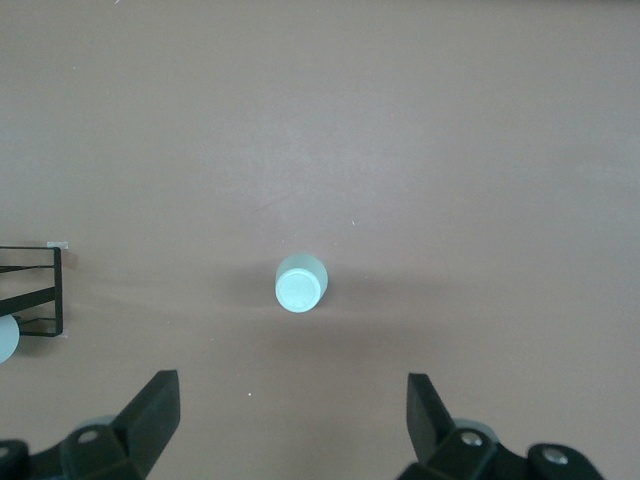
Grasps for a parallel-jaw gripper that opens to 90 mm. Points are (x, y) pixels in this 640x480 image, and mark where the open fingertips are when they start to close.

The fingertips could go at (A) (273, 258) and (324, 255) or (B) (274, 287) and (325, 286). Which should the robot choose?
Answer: B

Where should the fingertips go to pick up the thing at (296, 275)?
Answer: [[271, 274], [329, 291]]

